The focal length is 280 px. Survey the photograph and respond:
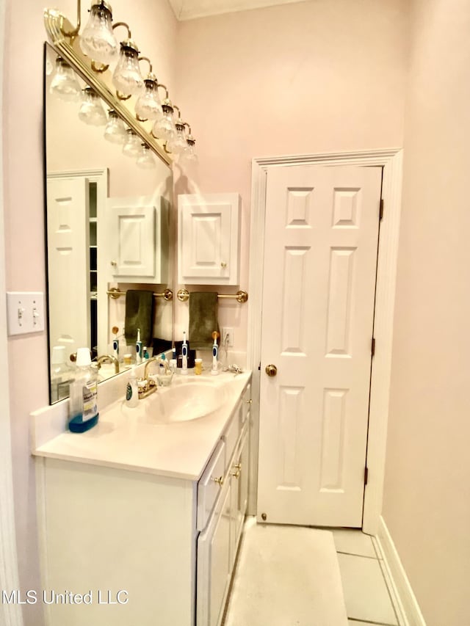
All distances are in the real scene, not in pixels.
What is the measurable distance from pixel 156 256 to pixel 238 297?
525 millimetres

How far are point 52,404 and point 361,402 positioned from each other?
4.89ft

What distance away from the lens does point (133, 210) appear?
141 centimetres

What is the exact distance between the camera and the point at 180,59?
1.69 metres

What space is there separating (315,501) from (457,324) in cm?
131

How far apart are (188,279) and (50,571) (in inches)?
51.6

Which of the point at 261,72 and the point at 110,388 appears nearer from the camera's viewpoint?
the point at 110,388

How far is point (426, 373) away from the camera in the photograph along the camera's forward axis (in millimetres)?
1152

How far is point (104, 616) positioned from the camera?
827 millimetres

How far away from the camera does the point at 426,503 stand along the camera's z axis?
111 centimetres

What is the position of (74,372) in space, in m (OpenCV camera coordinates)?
(-0.57, 0.21, 1.00)

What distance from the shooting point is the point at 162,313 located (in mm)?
1705

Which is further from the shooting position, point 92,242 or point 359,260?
point 359,260

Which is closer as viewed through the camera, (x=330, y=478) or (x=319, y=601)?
(x=319, y=601)

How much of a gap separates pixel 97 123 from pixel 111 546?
1450 millimetres

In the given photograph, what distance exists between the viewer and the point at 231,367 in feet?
5.42

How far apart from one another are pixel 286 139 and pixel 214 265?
0.83 m

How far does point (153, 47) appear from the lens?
4.75 feet

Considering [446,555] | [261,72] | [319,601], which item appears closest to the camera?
[446,555]

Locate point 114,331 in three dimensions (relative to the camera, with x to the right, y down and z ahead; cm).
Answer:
(-56, 8, 129)

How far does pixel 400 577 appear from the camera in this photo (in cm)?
127

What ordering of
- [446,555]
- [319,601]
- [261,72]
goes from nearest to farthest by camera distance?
[446,555] → [319,601] → [261,72]

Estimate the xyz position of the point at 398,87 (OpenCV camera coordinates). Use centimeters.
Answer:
(87, -119, 148)
